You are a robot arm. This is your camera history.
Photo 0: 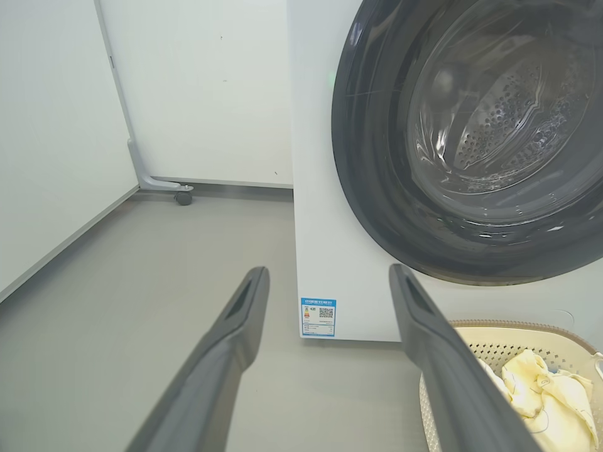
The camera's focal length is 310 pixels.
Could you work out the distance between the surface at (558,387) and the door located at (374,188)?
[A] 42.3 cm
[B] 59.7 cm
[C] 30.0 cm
[A] 42.3 cm
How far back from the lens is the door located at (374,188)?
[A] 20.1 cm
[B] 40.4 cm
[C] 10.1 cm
[B] 40.4 cm
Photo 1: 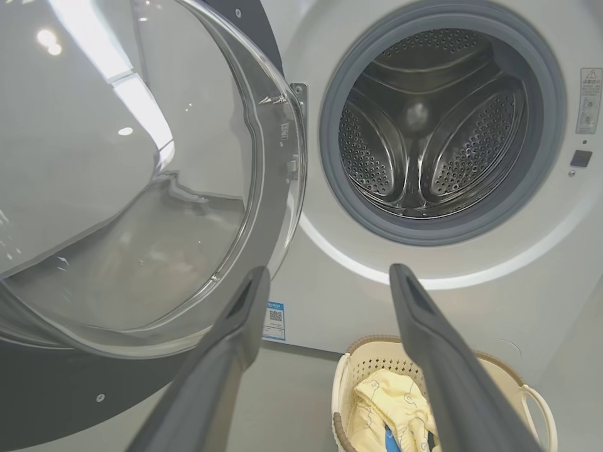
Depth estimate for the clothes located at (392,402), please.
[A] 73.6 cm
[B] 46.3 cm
[B] 46.3 cm
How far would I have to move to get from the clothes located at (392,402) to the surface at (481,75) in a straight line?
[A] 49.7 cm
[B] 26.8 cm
[A] 49.7 cm
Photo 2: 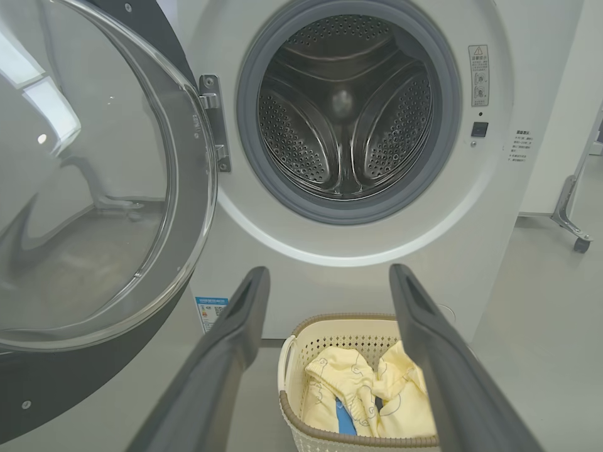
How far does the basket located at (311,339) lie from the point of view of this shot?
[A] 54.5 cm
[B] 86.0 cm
[A] 54.5 cm
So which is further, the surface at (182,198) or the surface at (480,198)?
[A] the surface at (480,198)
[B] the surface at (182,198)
[A] the surface at (480,198)
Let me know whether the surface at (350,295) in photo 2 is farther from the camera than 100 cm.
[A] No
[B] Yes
[A] No
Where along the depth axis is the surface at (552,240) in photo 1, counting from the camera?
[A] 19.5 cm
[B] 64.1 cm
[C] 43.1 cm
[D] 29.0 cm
[C] 43.1 cm
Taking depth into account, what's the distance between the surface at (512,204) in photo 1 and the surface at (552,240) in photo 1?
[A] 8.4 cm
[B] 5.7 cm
[A] 8.4 cm
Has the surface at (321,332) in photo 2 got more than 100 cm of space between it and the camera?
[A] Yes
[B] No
[B] No
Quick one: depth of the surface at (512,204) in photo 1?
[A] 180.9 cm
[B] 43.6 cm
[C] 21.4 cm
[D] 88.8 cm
[B] 43.6 cm
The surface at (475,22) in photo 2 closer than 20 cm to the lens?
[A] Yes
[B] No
[B] No
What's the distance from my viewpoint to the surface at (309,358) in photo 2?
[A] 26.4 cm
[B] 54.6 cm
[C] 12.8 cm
[B] 54.6 cm
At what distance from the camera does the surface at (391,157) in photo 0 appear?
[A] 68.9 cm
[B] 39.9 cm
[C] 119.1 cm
[B] 39.9 cm
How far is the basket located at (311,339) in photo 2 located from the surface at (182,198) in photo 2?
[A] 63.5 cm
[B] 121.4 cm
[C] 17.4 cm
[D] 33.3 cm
[D] 33.3 cm
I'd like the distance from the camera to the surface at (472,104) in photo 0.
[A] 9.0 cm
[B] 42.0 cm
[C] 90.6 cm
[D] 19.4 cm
[B] 42.0 cm
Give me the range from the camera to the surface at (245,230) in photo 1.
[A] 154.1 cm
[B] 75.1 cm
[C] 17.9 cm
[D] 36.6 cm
[D] 36.6 cm
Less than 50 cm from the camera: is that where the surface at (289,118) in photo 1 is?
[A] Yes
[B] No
[A] Yes
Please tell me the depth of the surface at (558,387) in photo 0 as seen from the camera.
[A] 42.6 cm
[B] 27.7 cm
[A] 42.6 cm
